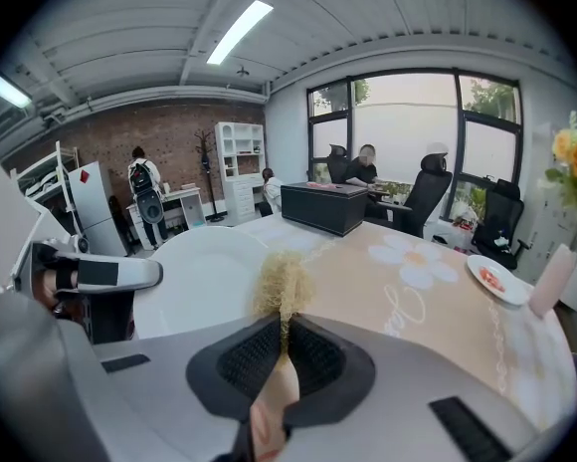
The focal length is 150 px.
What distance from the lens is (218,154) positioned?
2.748 meters

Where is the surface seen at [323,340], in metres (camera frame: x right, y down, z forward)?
(0.018, 0.055, 0.064)

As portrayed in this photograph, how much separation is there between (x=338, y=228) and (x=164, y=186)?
10.063ft

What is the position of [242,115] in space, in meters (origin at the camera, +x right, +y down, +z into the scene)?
(-1.002, -2.566, 2.804)

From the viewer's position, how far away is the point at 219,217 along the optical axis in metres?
3.094

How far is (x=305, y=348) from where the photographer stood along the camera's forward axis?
0.075 metres

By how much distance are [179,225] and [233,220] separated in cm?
106.8

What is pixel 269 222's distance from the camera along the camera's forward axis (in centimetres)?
42.1

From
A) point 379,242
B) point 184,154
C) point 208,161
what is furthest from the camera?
point 208,161

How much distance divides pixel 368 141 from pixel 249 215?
256.4 centimetres

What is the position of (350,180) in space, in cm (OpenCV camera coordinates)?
(69.8, -57.1, 159.5)

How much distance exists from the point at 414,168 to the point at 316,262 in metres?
2.482

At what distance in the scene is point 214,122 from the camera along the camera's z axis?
2.502 metres

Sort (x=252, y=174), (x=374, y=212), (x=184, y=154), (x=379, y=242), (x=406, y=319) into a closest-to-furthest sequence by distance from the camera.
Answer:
1. (x=406, y=319)
2. (x=379, y=242)
3. (x=374, y=212)
4. (x=184, y=154)
5. (x=252, y=174)

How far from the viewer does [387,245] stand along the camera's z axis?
0.281m

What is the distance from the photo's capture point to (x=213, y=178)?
283.8 centimetres

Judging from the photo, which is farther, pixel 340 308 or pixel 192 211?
pixel 192 211

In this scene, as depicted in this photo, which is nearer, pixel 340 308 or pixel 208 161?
pixel 340 308

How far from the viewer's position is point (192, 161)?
2.467 metres

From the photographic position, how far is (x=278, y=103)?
2.821 m

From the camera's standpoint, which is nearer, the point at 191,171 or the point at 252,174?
the point at 191,171

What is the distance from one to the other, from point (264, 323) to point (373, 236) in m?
0.320

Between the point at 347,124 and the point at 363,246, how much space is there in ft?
9.284
